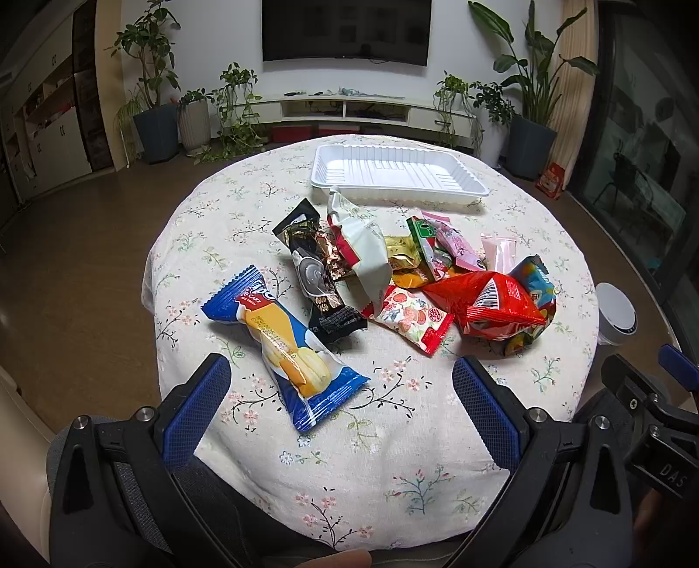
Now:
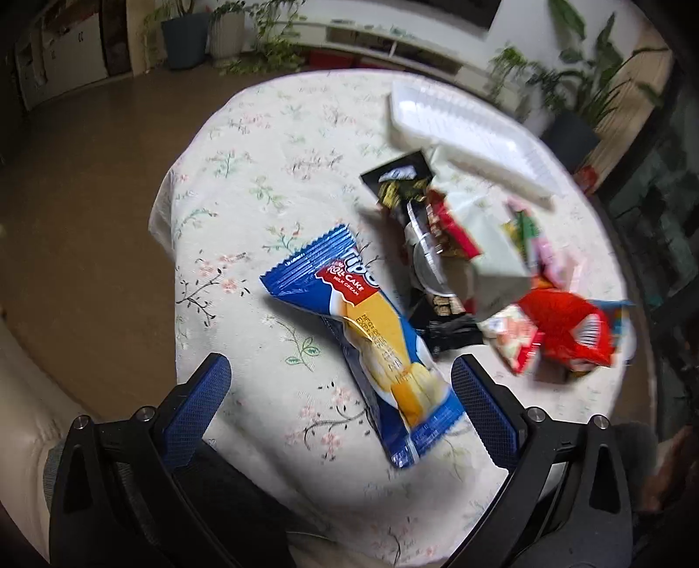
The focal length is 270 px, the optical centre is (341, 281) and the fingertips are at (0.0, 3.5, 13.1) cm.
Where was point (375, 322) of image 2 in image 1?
[267, 320]
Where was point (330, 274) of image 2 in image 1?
[240, 296]
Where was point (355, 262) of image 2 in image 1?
[258, 287]
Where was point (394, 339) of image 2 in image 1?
[283, 330]
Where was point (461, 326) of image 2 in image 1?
[348, 318]
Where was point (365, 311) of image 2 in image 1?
[259, 314]
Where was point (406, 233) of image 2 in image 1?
[294, 259]
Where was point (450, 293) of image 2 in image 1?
[327, 293]
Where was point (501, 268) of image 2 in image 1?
[371, 266]
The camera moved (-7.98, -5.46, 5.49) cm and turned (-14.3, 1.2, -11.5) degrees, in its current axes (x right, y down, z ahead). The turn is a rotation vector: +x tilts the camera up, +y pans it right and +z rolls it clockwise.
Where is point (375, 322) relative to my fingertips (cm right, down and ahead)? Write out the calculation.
Match in image 1: (267, 320)
Lens distortion: small
Corrected for the turn = (267, 320) rotated by (14.3, -1.2, 11.5) degrees = (261, 236)
Disparity in x = 261 − 375 = -114 px
Pixels from centre = 261 − 341 = -80 px
Depth = (focal length × move right − pixels from centre × move ahead) / disparity = (270 × (-7.98) − (-80) × 5.49) / (-114) = (-2154.6 − (-439.2)) / (-114) = -1715.4 / (-114) = 15.0 cm
Right of the camera = (x − centre x) × depth / focal length = (375 − 341) × 15.0 / 270 = 1.9 cm
Down from the camera = (y − centre y) × depth / focal length = (322 − 281) × 15.0 / 270 = 2.3 cm
From the fingertips = (right, down, depth) − fingertips = (1.9, 2.3, 15.0) − (0.0, 3.5, 13.1) = (1.9, -1.2, 1.9) cm
Between the fingers? no
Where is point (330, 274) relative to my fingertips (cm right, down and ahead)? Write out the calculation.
Match in image 1: (240, 296)
Lens distortion: too large to triangulate
Estimated depth ≈ 15.7 cm
Right of the camera = (x − centre x) × depth / focal length = (330 − 341) × 15.7 / 270 = -0.6 cm
Down from the camera = (y − centre y) × depth / focal length = (274 − 281) × 15.7 / 270 = -0.4 cm
From the fingertips = (right, down, depth) − fingertips = (-0.6, -0.4, 15.7) − (0.0, 3.5, 13.1) = (-0.6, -3.9, 2.6) cm
Between the fingers? no
